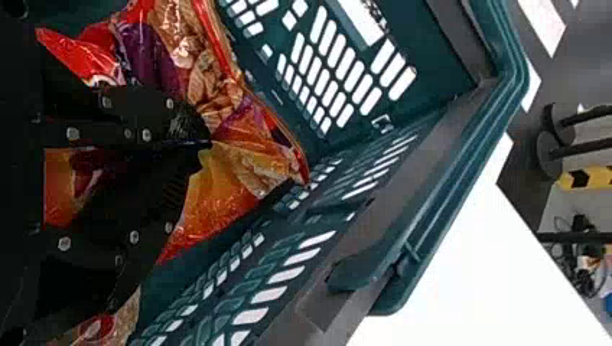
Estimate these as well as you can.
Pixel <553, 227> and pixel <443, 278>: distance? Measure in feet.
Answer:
About 7.1 ft.
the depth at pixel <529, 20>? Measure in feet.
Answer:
About 7.5 ft.
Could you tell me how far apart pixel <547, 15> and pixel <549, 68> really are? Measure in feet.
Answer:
About 1.7 ft.
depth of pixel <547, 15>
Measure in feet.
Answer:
About 8.1 ft.
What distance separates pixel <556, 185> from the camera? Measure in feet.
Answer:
About 6.7 ft.
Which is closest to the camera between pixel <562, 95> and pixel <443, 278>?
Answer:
Pixel <443, 278>.
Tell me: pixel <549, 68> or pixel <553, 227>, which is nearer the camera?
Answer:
Pixel <553, 227>.
